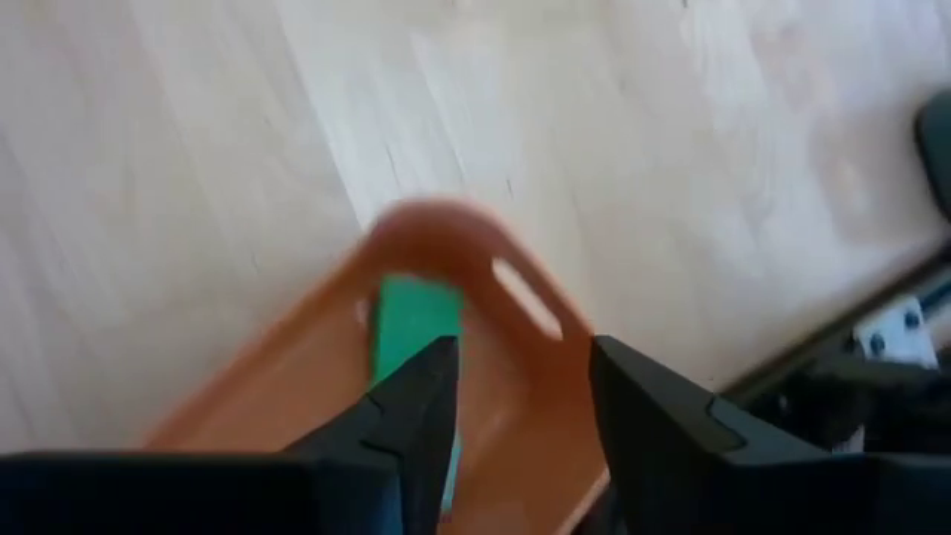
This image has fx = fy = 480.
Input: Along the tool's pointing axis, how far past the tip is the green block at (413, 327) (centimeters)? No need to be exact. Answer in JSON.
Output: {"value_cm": 7}
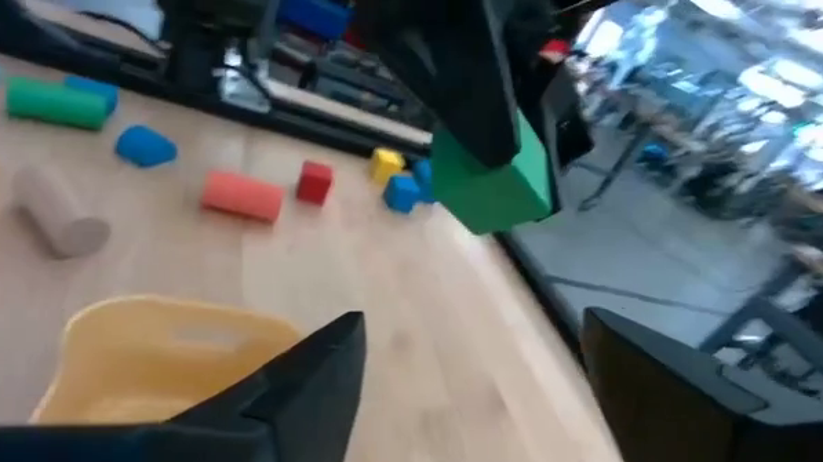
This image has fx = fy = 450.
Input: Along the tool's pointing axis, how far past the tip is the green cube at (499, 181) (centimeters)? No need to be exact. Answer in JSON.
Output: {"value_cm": 4}
